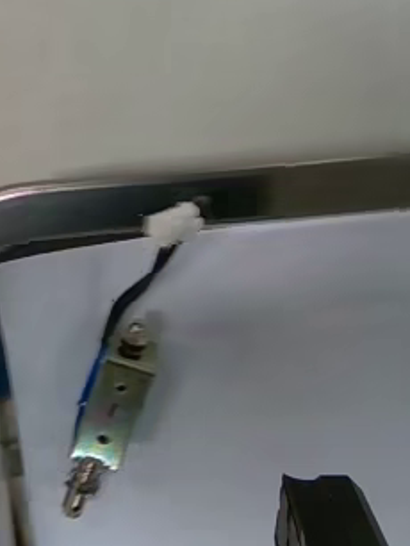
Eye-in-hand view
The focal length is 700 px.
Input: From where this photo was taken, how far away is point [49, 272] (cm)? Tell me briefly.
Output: From the lens, point [49, 272] is about 17.7 cm away.
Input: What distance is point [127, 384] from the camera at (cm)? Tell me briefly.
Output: Point [127, 384] has a depth from the camera of 17.5 cm.
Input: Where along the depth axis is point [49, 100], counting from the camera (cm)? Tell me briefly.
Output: Relative to the camera, point [49, 100] sits at a depth of 16.4 cm.
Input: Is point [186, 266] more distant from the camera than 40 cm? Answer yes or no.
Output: no
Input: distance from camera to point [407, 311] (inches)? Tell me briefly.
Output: From the lens, point [407, 311] is about 7.7 in away.
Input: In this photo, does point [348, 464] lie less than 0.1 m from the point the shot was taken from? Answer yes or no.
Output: no
